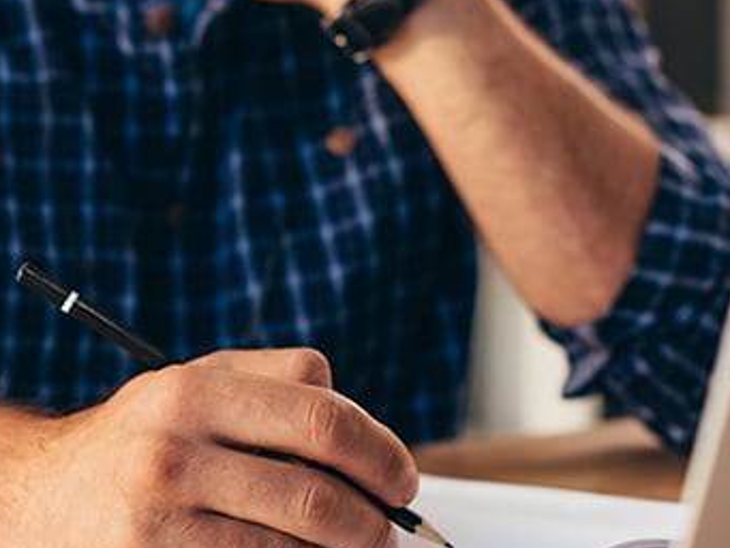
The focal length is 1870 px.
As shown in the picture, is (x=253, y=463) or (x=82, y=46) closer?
(x=253, y=463)

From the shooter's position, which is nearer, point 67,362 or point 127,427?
point 127,427

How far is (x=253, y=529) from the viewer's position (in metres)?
0.77

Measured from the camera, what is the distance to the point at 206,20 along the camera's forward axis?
141 centimetres

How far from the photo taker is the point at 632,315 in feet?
4.42

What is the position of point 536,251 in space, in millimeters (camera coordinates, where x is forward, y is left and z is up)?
(1322, -118, 16)

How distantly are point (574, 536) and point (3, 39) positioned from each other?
68 cm

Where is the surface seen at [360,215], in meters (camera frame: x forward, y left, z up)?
(1.44, 0.00, 0.04)

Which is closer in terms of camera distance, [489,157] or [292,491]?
[292,491]

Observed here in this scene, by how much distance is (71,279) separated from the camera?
1370 millimetres

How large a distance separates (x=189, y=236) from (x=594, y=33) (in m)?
0.41

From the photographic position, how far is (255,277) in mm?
1418

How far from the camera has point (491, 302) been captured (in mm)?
2886

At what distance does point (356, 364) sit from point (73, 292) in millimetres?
624

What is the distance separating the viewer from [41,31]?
54.1 inches

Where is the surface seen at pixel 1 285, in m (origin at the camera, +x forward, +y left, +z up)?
(1.35, 0.26, -0.01)

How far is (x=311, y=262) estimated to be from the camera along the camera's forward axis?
4.69ft

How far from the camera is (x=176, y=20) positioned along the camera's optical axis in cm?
142

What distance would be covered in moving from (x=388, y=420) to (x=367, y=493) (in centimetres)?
72

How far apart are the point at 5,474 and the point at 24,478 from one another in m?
0.01

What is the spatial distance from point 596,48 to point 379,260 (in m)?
0.30
